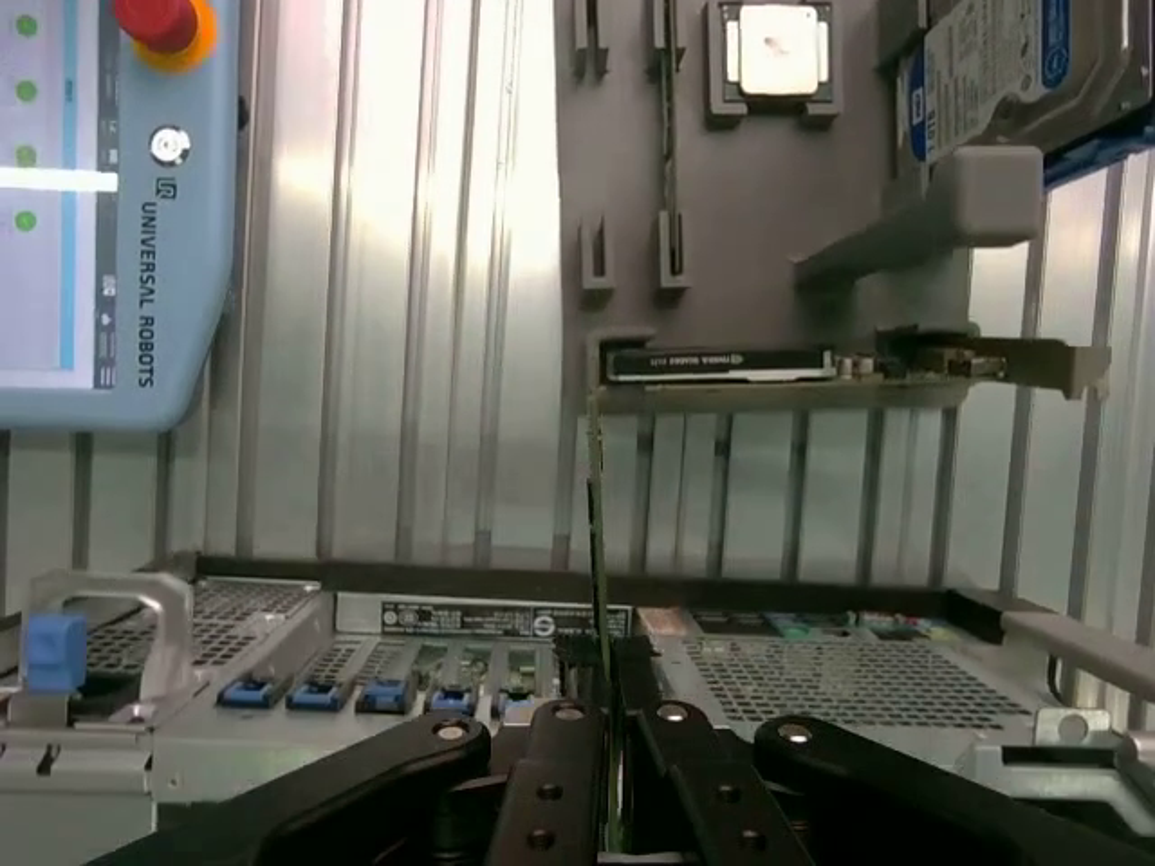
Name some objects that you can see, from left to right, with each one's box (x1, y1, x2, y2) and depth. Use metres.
grey plastic holder: [22, 570, 197, 704]; 0.219 m
grey plastic holder: [572, 0, 610, 79]; 0.341 m
grey plastic holder: [579, 218, 615, 307]; 0.343 m
black solid state drive: [606, 348, 837, 382]; 0.284 m
grey plastic holder: [648, 0, 686, 76]; 0.333 m
grey plastic holder: [655, 209, 691, 303]; 0.329 m
grey plastic holder: [702, 0, 843, 130]; 0.340 m
grey plastic holder: [794, 146, 1045, 290]; 0.217 m

